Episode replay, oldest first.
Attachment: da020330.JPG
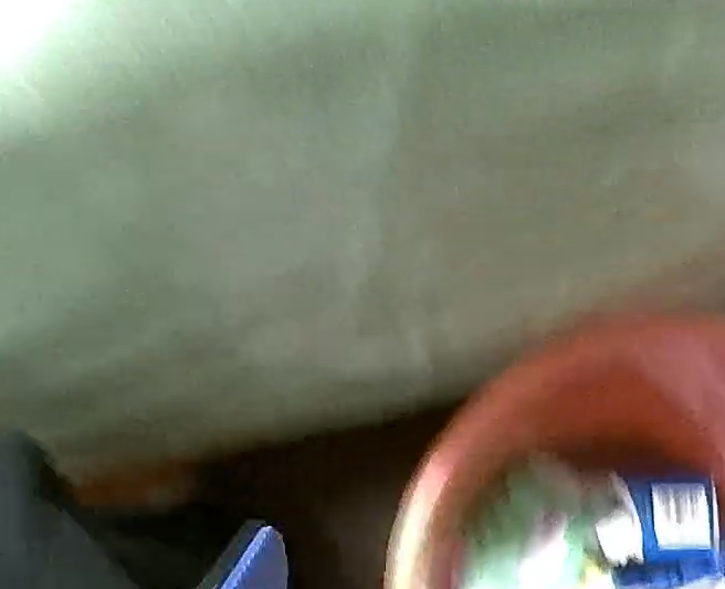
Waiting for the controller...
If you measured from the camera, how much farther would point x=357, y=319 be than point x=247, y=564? 8.7 cm
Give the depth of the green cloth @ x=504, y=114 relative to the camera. 13.0 cm
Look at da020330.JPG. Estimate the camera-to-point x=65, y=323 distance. 15.6 cm
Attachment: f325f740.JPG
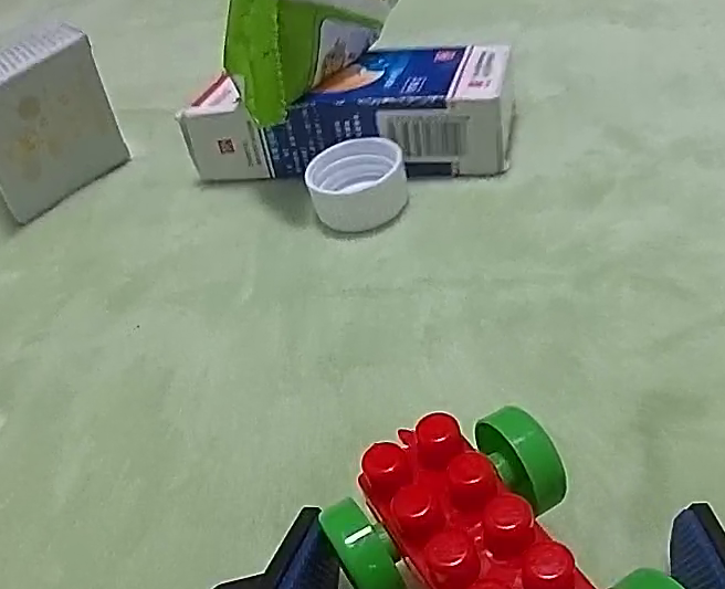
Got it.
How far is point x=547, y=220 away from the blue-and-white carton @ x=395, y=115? 6.2 cm
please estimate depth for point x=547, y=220 20.2 cm
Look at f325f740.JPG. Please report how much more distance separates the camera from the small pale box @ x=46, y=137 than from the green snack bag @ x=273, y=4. 6.0 cm
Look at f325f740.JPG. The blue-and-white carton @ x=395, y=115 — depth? 22.0 cm
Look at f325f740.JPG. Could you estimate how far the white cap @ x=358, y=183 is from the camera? 22.4 cm
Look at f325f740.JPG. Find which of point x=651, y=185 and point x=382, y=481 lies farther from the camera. Point x=651, y=185
